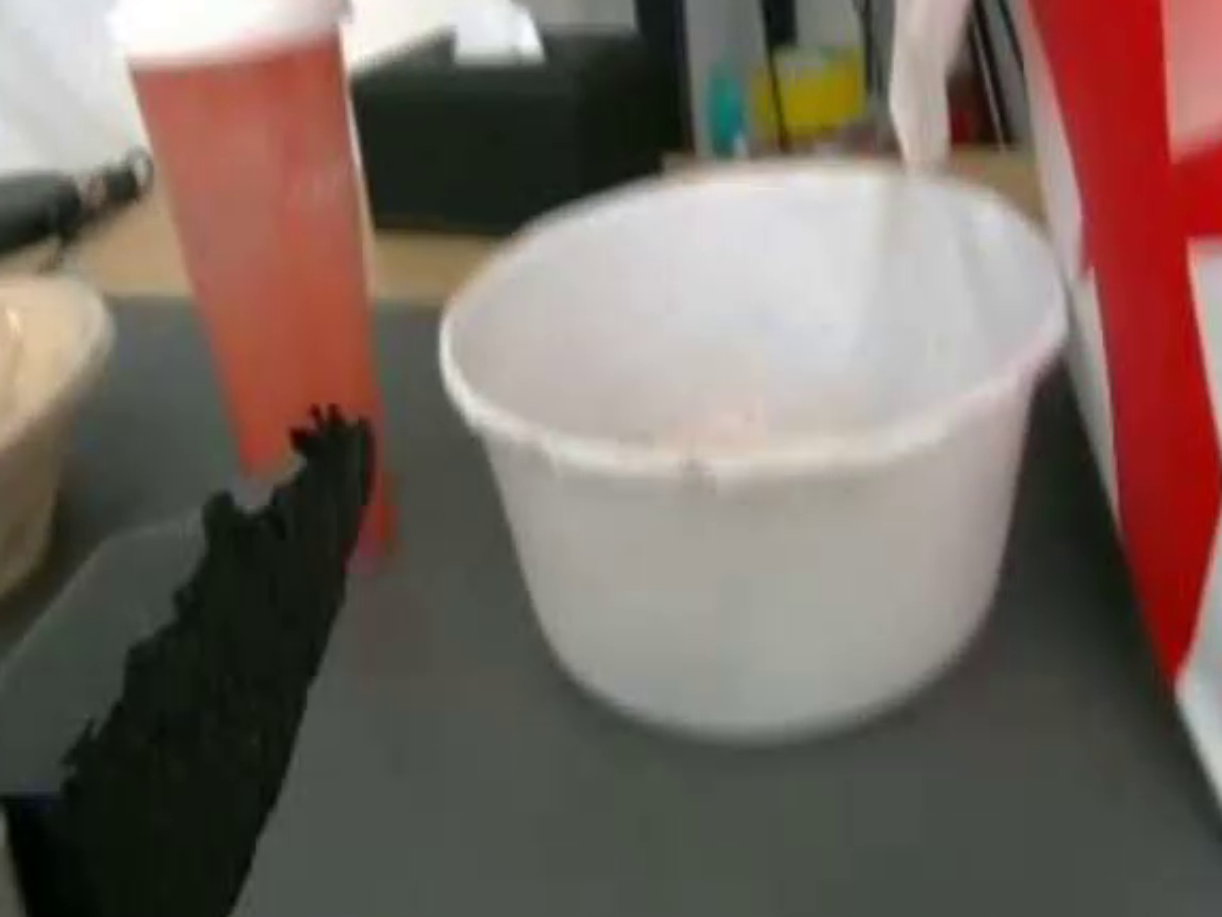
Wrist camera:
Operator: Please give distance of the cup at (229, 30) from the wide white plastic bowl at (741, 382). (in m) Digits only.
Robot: 0.250
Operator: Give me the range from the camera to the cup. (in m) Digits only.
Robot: 0.372
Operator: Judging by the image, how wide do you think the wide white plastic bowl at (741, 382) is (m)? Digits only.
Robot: 0.195
